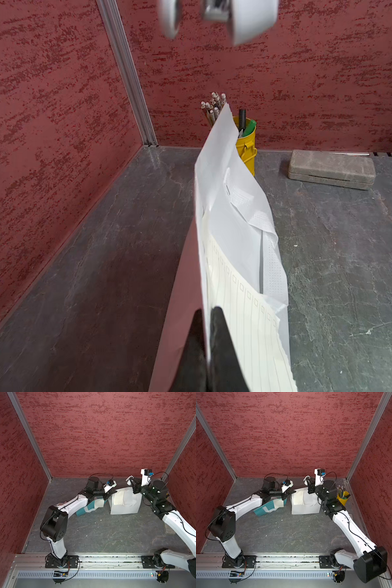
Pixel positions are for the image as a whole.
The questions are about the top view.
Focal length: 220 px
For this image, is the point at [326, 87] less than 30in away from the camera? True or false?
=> True
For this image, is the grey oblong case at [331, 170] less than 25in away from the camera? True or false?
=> True
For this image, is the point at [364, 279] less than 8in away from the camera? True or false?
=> False
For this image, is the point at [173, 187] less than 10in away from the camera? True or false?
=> False
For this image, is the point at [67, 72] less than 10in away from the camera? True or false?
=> False
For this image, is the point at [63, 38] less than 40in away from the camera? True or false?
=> True
